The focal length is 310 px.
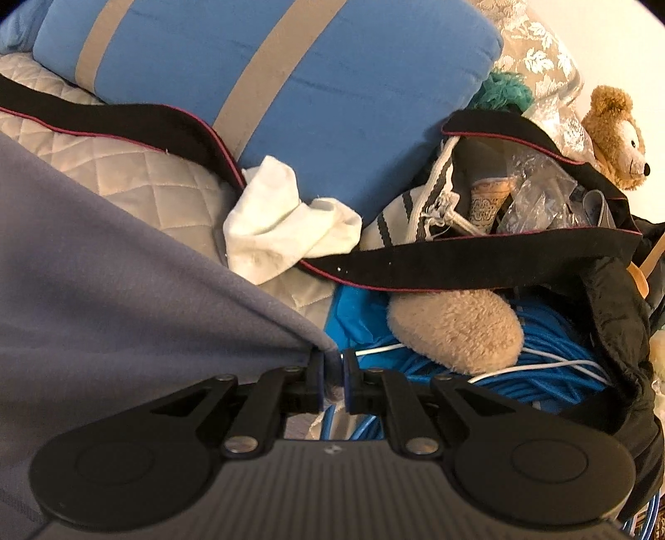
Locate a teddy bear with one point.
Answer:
[619, 133]

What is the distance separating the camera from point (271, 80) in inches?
9.55

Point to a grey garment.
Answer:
(125, 291)

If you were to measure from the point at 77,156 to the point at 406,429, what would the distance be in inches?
12.12

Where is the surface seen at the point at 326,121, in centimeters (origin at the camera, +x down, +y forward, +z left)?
(-15.3, 26.7, 0.4)

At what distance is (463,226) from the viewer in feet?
0.856

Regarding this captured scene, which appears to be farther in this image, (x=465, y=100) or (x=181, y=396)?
(x=465, y=100)

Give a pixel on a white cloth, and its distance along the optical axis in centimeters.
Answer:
[283,220], 24.1 centimeters

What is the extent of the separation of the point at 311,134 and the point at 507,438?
0.939ft

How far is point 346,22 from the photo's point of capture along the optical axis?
21.7 centimetres

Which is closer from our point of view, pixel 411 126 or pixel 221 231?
pixel 221 231

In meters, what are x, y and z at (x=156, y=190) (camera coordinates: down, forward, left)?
(-0.076, 0.218, 0.144)

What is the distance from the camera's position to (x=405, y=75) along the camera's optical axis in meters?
0.247

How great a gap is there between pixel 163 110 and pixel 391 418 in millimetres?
302

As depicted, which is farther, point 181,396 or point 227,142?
point 227,142

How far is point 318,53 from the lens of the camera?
0.762 feet

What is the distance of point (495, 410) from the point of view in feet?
0.227

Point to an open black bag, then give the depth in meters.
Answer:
(457, 258), 0.249 meters

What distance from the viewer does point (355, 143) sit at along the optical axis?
280mm

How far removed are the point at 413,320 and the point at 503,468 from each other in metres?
0.210

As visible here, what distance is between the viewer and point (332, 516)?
3.8 centimetres
